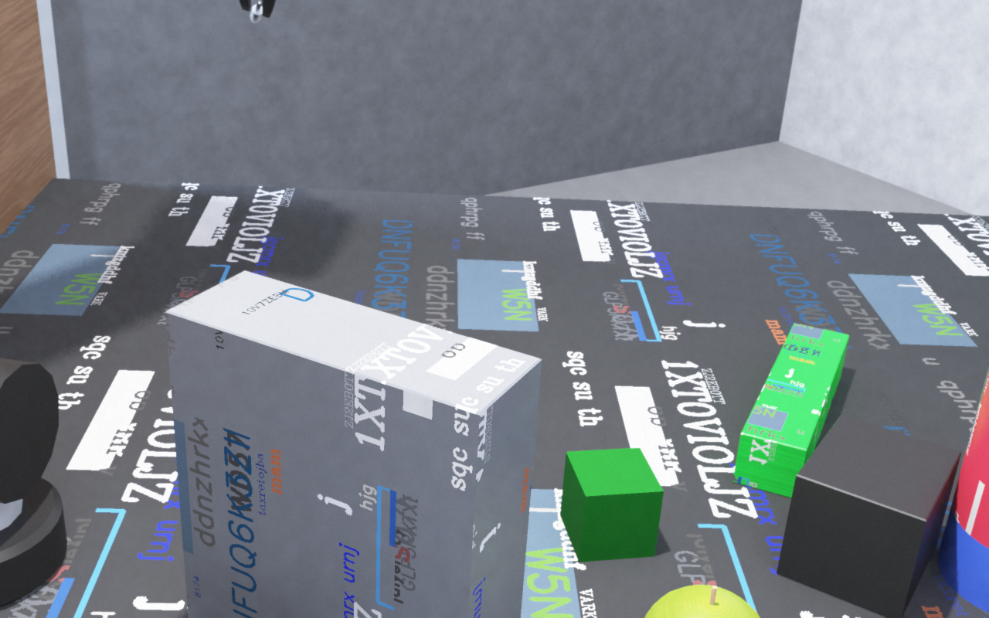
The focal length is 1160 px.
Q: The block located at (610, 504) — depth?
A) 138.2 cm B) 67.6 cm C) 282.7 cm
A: B
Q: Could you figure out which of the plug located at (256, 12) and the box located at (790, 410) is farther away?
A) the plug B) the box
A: A
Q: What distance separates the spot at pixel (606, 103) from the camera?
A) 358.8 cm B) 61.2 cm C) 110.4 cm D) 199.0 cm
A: A
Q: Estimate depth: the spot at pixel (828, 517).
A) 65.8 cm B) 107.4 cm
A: A
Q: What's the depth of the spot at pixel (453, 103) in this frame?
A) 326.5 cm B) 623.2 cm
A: A
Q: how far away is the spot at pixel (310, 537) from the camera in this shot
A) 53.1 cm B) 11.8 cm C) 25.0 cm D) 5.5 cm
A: A
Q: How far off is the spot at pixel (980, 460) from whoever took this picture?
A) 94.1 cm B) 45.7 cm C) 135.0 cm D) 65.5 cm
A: D
